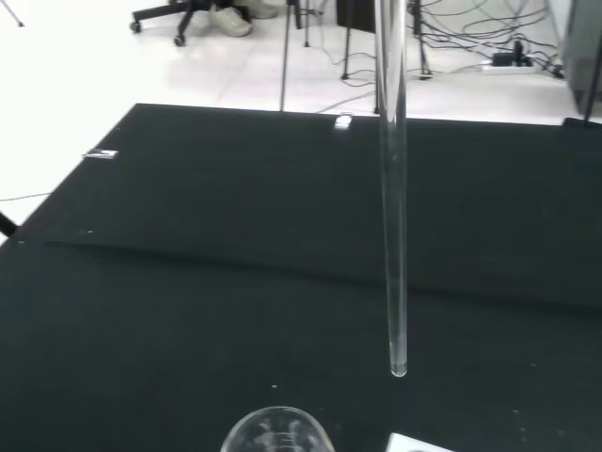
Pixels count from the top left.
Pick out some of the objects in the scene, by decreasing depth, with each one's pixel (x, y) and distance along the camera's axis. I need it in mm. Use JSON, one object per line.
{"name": "black power adapter", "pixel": [517, 57], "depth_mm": 2527}
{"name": "white power strip", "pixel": [487, 69], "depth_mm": 2490}

